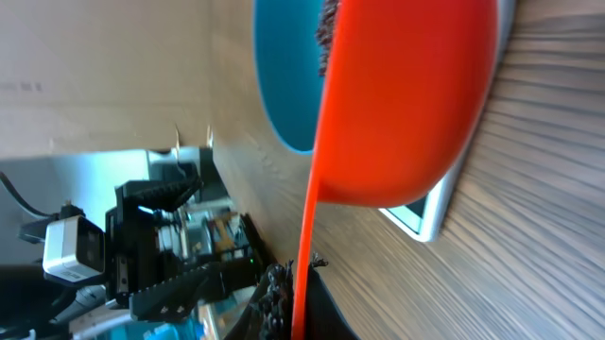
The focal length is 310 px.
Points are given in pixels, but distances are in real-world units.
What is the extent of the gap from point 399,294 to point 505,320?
10.0 centimetres

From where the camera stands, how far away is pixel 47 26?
73.0 cm

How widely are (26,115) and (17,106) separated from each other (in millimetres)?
28

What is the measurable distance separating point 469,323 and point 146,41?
945 millimetres

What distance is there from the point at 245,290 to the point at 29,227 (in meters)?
0.469

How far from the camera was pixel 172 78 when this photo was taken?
917mm

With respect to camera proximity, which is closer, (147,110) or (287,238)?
(287,238)

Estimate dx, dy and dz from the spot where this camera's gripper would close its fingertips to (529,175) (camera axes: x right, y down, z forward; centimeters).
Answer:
(13.5, -3.1, 8.3)

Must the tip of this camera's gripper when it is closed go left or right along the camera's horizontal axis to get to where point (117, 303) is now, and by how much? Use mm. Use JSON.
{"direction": "left", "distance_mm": 166}

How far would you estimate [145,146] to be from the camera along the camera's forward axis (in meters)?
0.968

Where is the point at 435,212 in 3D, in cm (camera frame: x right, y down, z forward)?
(9.9, 3.2, 22.2)

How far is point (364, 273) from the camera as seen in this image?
0.338 m

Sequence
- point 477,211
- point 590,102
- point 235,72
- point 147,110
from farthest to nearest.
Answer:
point 147,110 → point 235,72 → point 477,211 → point 590,102

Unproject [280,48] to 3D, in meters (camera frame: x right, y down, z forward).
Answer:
(-0.017, -0.106, 0.271)

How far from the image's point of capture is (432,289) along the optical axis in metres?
0.252

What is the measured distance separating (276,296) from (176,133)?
1.017 meters

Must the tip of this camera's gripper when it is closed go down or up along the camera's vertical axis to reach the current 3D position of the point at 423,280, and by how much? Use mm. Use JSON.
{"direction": "down", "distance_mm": 61}

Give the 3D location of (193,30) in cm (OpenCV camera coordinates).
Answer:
(-30.8, -39.9, 88.1)

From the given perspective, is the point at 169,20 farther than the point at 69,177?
No

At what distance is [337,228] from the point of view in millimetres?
381

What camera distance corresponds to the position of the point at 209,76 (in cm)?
96.3

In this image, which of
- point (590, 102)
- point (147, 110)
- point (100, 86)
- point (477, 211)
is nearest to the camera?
point (590, 102)

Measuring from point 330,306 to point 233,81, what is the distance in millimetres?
748

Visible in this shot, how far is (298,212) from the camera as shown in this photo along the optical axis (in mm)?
482

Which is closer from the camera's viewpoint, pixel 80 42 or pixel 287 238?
pixel 287 238

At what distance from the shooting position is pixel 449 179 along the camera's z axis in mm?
212

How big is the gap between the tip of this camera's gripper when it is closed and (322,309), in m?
0.030
